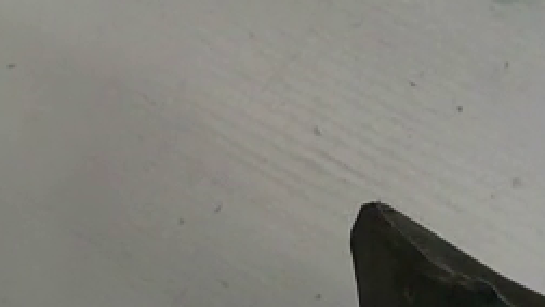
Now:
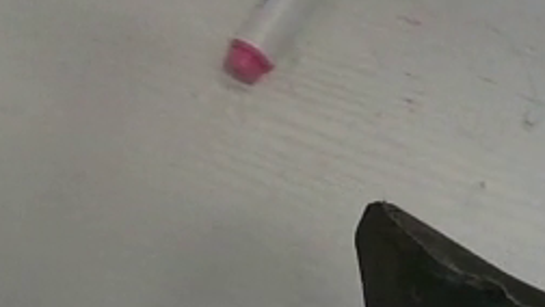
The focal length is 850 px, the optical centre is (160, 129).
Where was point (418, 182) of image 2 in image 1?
[445, 54]
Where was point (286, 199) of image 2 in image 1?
[314, 56]
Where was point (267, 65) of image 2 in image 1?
out of view
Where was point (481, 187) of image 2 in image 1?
[506, 66]
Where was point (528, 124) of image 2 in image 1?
out of view
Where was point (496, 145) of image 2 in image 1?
[525, 29]
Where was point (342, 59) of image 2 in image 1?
out of view
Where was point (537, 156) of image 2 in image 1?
out of view
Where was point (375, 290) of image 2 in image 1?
on the gripper
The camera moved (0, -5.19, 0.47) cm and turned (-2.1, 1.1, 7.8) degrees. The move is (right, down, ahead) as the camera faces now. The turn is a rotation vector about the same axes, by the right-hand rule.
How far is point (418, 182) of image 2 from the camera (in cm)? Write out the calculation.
Same point in image 1: (445, 54)
Lens distortion: small
Corrected for the turn = (445, 54) rotated by (2.1, -1.1, -7.8) degrees = (413, -14)
Disparity in y = -14 - 182 = -196 px
Pixels from centre = -14 - 129 = -143 px
Depth = (focal length · move down - pixels from centre · move ahead) / disparity = (850 · (-5.19) - (-143) · 0.47) / (-196) = (-4411.5 - (-67.21)) / (-196) = -4344.29 / (-196) = 22.2 cm
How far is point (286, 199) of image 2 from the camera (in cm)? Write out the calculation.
Same point in image 1: (314, 56)
Lens distortion: small
Corrected for the turn = (314, 56) rotated by (2.1, -1.1, -7.8) degrees = (284, 6)
Disparity in y = 6 - 199 = -193 px
Pixels from centre = 6 - 129 = -123 px
Depth = (focal length · move down - pixels from centre · move ahead) / disparity = (850 · (-5.19) - (-123) · 0.47) / (-193) = (-4411.5 - (-57.81)) / (-193) = -4353.69 / (-193) = 22.6 cm
